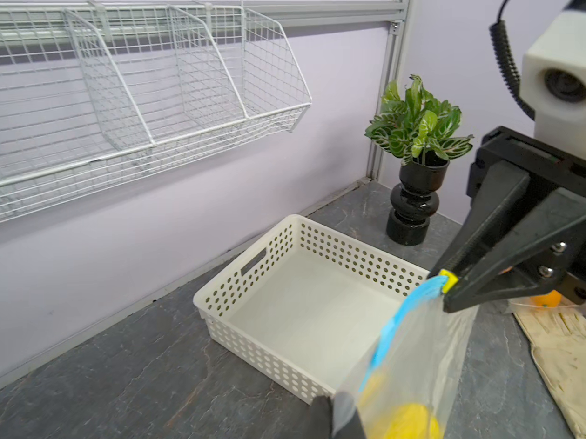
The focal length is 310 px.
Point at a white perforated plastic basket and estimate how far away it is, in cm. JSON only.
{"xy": [303, 300], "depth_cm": 55.6}
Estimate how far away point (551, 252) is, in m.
0.152
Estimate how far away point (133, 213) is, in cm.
49.2
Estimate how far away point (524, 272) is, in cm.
17.2
